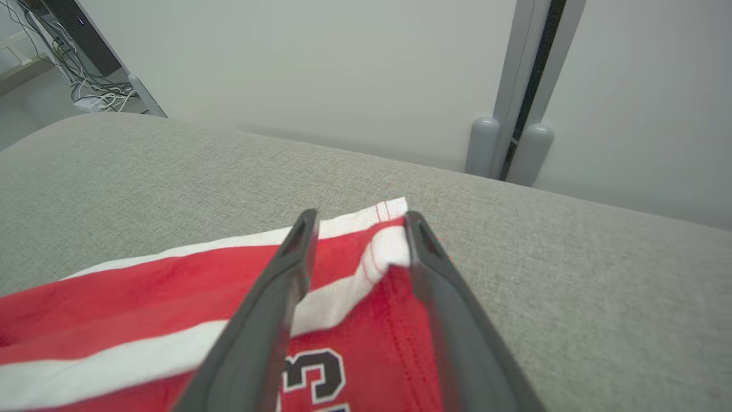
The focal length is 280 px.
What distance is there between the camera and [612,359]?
12.3 cm

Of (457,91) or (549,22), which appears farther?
(457,91)

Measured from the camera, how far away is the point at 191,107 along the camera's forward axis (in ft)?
2.358

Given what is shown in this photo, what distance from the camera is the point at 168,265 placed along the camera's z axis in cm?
18.2

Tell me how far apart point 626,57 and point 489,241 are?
0.965 ft

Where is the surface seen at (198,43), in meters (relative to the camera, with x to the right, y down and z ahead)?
(-0.328, -0.311, 0.547)

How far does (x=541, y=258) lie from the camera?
0.165m

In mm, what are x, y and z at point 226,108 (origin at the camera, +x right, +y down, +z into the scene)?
(-324, -217, 657)

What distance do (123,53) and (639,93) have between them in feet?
3.324

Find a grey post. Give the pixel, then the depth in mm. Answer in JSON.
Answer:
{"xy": [517, 85], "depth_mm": 361}

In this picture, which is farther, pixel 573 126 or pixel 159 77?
pixel 159 77

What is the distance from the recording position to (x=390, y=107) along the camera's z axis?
459 millimetres

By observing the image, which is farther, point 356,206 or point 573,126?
point 573,126

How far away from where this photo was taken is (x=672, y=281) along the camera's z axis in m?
0.149

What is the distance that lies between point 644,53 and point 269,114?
0.594 metres

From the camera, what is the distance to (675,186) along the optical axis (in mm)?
354

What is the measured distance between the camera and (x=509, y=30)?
322mm

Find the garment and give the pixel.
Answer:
(142,302)

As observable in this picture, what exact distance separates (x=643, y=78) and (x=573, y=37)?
8.9 cm
